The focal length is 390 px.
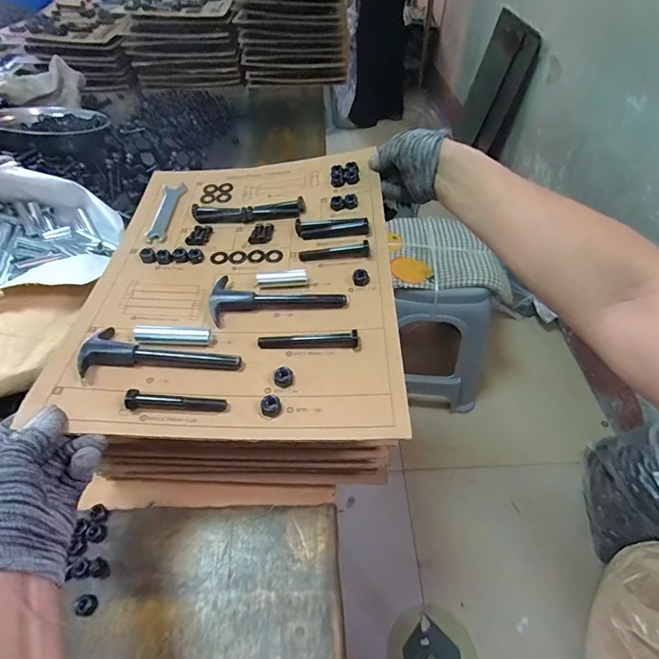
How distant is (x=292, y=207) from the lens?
459 millimetres

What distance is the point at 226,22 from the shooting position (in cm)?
109.8

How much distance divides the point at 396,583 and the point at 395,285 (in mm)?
740

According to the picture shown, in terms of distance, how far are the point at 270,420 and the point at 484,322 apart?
0.862m

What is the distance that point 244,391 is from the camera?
1.076 ft

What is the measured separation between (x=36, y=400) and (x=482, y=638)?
1.080m

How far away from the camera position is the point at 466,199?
385mm

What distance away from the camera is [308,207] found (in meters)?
0.474

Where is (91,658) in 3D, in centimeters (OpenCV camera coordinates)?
(-20.4, 28.2, 33.8)

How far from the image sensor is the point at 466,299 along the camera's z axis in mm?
973

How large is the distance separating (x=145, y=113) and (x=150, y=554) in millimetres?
1121

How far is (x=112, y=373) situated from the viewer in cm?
33.0

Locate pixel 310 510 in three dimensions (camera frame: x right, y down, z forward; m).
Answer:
(-0.019, 0.187, 0.407)

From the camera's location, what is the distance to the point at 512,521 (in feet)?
3.536

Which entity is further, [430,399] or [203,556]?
[430,399]

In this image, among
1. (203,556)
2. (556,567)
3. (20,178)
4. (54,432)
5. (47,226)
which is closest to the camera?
(54,432)

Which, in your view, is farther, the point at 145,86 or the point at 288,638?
the point at 145,86

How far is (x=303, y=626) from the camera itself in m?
0.346

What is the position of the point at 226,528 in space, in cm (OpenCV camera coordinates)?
(-10.4, 20.3, 40.1)

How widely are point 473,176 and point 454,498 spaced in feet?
3.254

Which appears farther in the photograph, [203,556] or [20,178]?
[20,178]

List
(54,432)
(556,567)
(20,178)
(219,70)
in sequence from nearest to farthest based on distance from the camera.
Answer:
(54,432), (20,178), (556,567), (219,70)

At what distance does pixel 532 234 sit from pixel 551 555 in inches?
40.80
